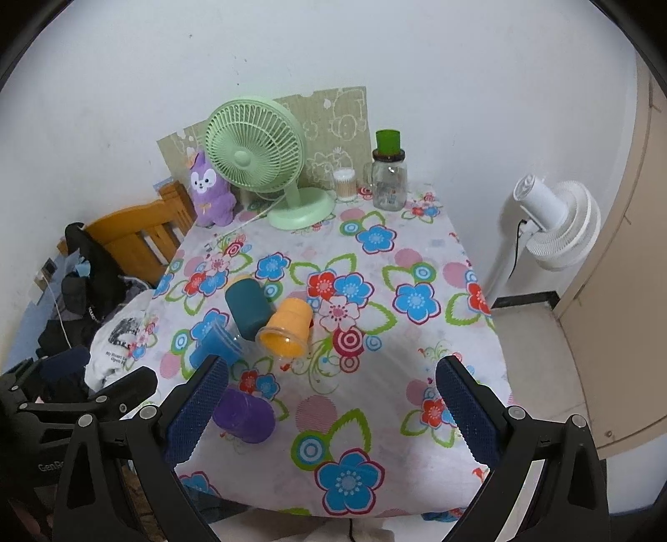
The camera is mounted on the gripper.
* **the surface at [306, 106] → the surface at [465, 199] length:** 538 mm.
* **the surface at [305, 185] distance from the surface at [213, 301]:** 412 mm.
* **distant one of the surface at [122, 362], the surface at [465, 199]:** The surface at [465, 199].
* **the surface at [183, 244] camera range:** 645 mm.
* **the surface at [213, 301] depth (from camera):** 485 mm.
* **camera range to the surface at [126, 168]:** 585 mm.
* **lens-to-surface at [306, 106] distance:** 517 mm.
